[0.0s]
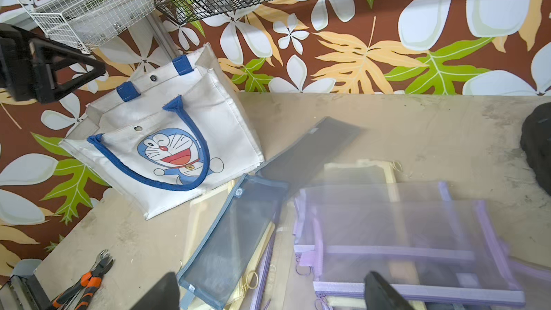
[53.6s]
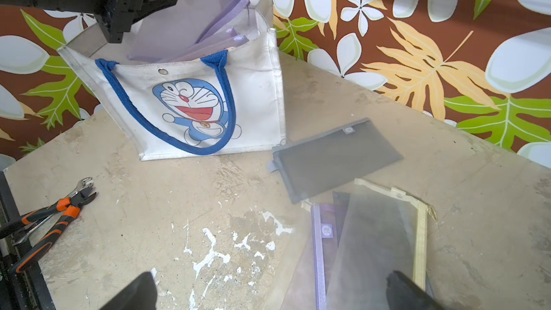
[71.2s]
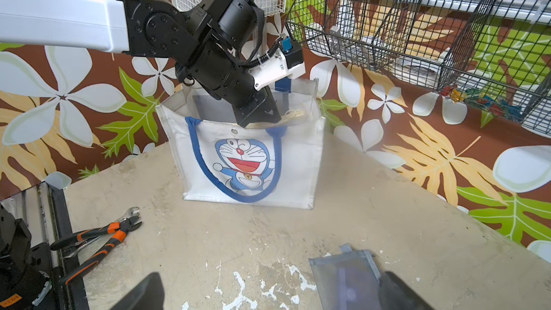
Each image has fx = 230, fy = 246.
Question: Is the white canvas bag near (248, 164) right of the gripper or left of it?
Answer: Left

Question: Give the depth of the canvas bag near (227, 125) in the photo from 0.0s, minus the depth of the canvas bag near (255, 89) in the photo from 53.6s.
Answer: 9.1 cm

